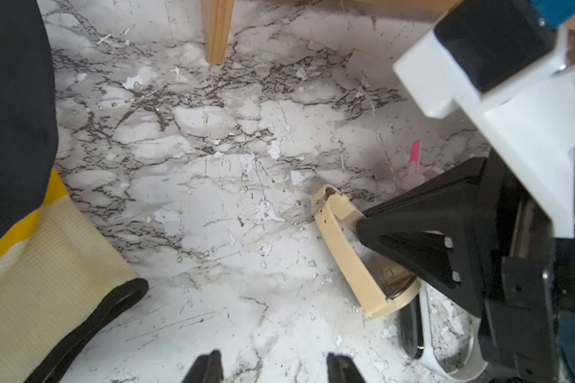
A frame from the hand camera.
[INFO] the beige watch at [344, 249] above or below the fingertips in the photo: Above
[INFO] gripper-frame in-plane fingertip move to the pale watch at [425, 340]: Right 90 mm, down 80 mm
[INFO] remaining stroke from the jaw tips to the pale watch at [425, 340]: 74 mm
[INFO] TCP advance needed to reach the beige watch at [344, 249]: 94 mm
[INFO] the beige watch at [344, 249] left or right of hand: Right
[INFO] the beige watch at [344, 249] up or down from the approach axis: Down
